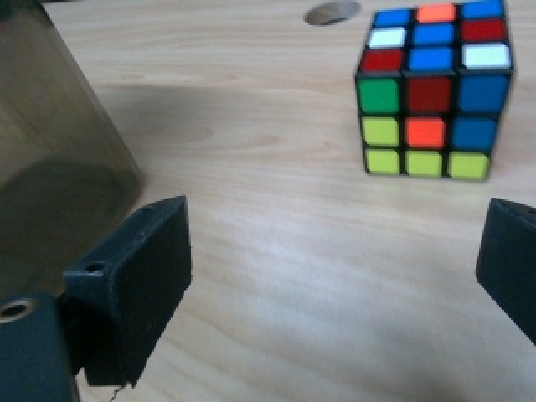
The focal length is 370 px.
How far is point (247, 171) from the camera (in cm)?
20.7
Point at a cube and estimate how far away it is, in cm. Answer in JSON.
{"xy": [432, 89], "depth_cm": 13.8}
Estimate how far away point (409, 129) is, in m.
0.15
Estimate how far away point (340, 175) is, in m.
0.19
